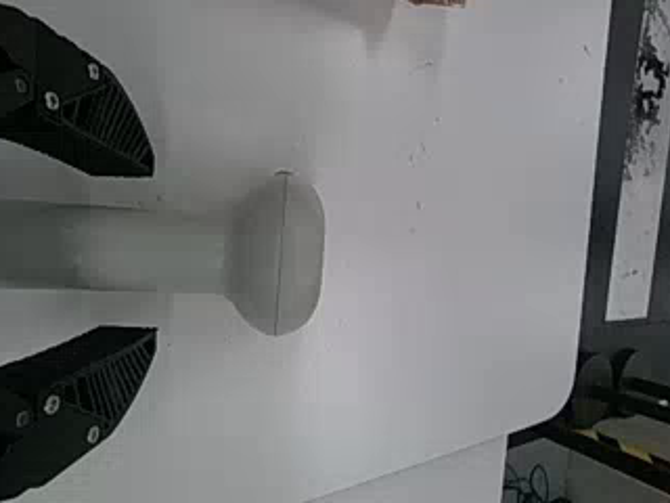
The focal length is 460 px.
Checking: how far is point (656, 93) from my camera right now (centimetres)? 212.3
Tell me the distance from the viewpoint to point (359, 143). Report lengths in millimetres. 271
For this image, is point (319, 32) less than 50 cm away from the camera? Yes.
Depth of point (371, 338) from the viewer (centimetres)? 29.3
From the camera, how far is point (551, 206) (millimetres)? 388
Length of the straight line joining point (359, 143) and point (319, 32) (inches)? 2.5
